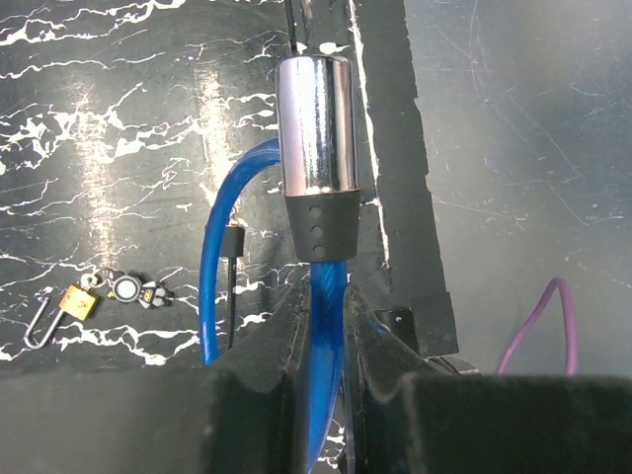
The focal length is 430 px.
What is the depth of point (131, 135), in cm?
43.6
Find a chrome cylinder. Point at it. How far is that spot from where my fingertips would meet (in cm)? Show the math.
Where the fingertips would meet: at (327, 292), depth ≈ 14.9 cm
Chrome cylinder: at (311, 76), depth ≈ 11.8 cm
Ahead = object depth - fingertip depth = 11.8 - 14.9 = -3.1 cm
Right of the fingertips ≈ -0.4 cm
Down from the fingertips ≈ -6.3 cm
Total distance = √(ahead² + right² + down²) = √((-3.1)² + (-0.4)² + (-6.3)²) = 7.0 cm
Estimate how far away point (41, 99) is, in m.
0.43
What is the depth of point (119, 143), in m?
0.44
